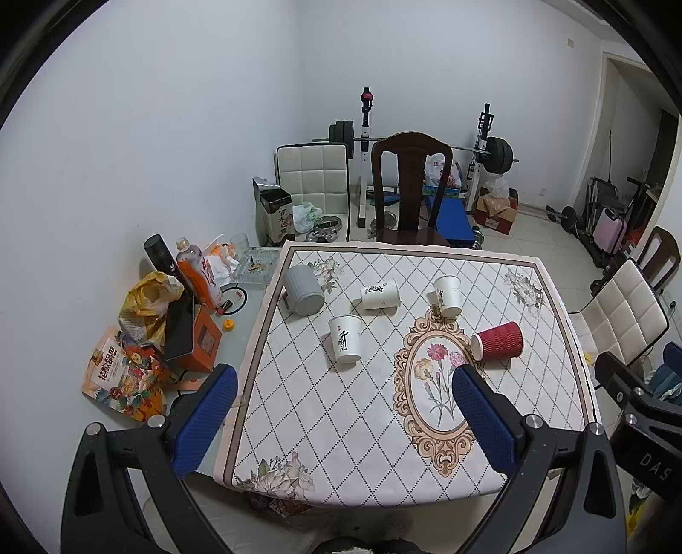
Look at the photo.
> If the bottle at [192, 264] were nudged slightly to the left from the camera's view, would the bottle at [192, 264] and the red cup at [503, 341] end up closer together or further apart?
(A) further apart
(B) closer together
A
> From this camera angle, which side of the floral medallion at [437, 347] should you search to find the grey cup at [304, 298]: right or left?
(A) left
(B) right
A
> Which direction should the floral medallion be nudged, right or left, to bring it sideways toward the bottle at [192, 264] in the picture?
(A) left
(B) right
A
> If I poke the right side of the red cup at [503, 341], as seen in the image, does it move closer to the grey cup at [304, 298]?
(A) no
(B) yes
B
